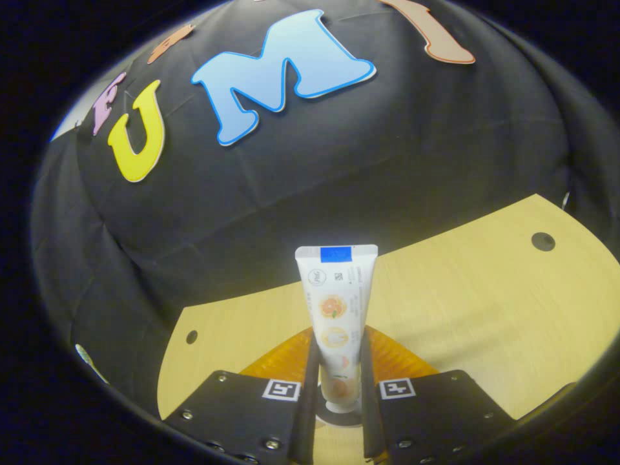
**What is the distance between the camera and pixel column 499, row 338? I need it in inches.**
About 5.5 inches.

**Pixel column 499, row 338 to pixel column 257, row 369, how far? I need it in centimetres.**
About 28.3 centimetres.

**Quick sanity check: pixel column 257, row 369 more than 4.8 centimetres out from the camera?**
Yep.

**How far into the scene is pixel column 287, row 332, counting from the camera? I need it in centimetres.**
About 34.4 centimetres.

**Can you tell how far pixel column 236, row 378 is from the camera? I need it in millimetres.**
About 66 millimetres.

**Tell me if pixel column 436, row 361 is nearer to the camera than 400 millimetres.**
Yep.

